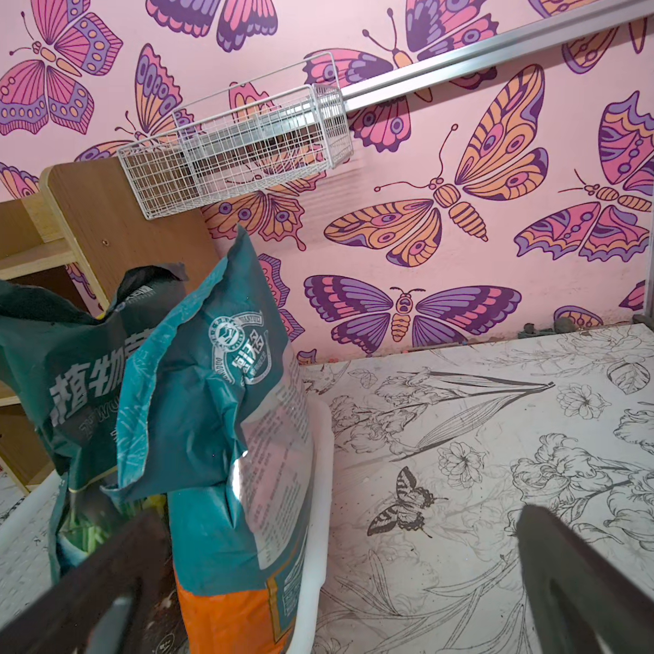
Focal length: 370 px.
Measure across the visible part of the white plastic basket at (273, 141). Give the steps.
True size ≈ 30.7 cm
Opposite edges: (131, 187), (346, 118)
Apparent size = √((346 - 131)² + (187 - 118)²) = 226 px
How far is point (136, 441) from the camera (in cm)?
18.3
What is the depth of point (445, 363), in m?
0.609
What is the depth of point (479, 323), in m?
0.661
